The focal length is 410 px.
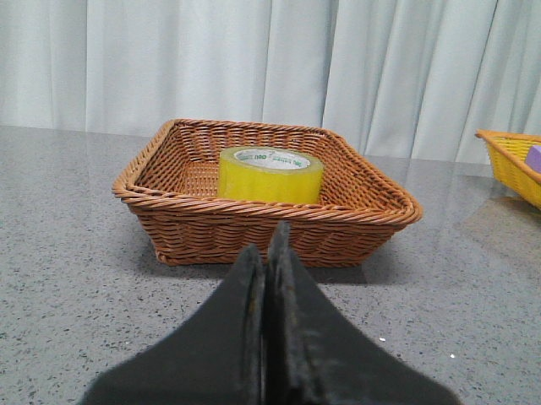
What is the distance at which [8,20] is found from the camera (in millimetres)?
691

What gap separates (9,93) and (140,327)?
2.137ft

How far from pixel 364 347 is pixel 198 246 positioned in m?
0.26

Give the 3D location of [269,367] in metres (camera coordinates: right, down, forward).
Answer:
(0.000, 0.039, 0.089)

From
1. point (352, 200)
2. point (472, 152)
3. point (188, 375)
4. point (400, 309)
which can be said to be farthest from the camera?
point (472, 152)

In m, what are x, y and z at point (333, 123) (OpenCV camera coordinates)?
(0.119, -0.115, 0.789)

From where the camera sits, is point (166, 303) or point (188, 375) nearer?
point (188, 375)

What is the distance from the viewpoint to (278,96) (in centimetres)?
76.3

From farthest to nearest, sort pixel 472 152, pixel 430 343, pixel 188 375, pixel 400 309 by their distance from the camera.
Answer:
1. pixel 472 152
2. pixel 400 309
3. pixel 430 343
4. pixel 188 375

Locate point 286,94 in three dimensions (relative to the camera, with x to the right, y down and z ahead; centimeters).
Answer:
(2.9, -16.6, 76.4)

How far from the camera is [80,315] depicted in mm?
266

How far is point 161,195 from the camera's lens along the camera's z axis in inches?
11.47

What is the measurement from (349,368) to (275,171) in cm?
33.1

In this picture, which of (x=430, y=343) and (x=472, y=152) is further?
(x=472, y=152)

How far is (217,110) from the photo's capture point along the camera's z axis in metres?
0.77

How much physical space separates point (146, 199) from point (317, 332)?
23.1 cm

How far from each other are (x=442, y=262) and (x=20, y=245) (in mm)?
369

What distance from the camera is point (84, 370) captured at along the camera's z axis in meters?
0.22

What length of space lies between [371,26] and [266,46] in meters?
0.19

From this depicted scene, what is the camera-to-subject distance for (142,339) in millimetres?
250

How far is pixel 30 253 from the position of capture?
1.088ft

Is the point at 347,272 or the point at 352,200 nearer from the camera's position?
the point at 347,272

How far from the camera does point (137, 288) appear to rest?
0.30m
